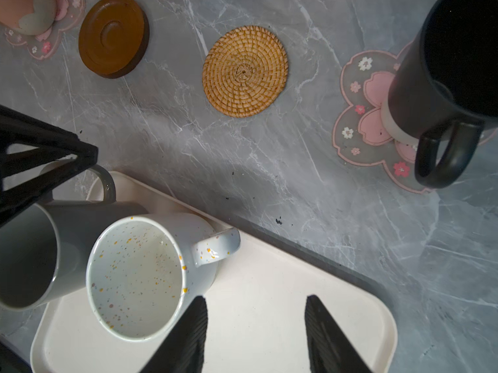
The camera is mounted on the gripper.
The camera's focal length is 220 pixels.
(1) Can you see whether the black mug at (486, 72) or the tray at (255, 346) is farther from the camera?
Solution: The farther one is the tray.
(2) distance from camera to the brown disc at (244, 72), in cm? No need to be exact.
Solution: It's roughly 27 centimetres from the lens.
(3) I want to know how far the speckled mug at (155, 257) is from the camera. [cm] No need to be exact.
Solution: Close to 25 centimetres.
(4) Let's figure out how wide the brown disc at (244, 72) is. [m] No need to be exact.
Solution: roughly 0.11 metres
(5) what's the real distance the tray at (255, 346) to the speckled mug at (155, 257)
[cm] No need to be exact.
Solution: Estimated: 14 centimetres.
